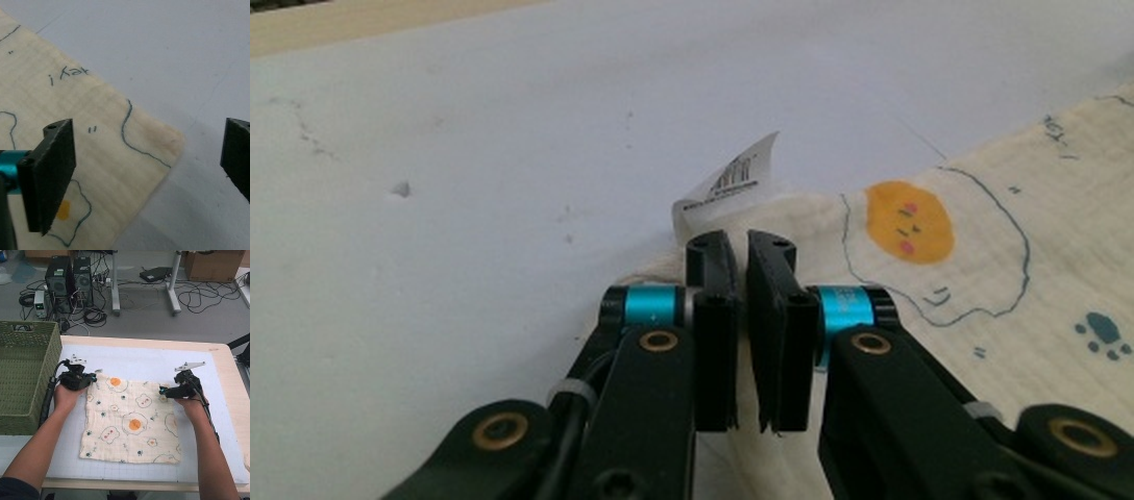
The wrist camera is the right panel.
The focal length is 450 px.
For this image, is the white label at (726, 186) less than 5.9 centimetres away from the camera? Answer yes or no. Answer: No.
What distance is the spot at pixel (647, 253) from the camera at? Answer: Around 14.5 centimetres.
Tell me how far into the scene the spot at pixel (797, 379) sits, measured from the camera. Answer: Around 7.9 centimetres.
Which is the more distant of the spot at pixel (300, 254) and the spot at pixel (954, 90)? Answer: The spot at pixel (954, 90).
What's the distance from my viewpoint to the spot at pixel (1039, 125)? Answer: Around 20.8 centimetres.
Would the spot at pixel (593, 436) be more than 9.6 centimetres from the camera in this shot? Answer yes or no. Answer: No.
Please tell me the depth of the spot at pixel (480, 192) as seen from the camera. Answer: Around 15.3 centimetres.
